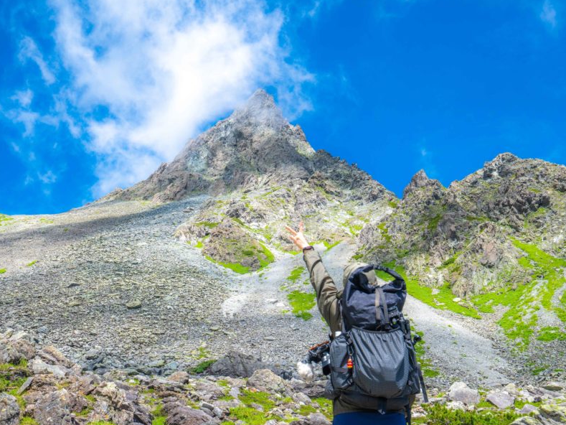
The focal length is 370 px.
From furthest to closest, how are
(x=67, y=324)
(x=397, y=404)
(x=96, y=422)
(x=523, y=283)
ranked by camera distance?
(x=523, y=283) > (x=67, y=324) > (x=96, y=422) > (x=397, y=404)

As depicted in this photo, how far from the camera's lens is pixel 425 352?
142 feet

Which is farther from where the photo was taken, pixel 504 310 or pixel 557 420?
pixel 504 310

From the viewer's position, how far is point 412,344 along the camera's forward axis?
224 inches

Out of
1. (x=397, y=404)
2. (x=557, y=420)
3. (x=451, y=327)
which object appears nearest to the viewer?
(x=397, y=404)

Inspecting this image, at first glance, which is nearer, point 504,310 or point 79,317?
point 79,317

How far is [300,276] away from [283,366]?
42829 millimetres

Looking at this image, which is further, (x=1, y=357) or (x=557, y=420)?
(x=1, y=357)

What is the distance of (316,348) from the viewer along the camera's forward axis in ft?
20.9

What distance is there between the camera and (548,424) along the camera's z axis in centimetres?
863

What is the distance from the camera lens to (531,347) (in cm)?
4568

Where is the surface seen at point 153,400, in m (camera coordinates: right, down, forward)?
(-6.37, 9.23, 17.71)

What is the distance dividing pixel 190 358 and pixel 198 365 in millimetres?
5164

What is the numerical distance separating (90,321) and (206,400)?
34505 millimetres

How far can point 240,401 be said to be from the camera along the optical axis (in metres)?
19.8

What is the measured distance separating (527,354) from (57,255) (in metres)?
82.7

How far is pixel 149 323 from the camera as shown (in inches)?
1935

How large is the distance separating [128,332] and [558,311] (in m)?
58.2

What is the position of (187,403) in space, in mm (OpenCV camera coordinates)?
(-4507, 9011, 17076)

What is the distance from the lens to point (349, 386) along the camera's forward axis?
515cm

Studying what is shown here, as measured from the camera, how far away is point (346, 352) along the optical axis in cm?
534

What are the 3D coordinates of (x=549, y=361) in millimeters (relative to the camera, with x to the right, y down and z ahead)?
(28706, 16113, 40545)

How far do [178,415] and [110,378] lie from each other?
10.5 meters
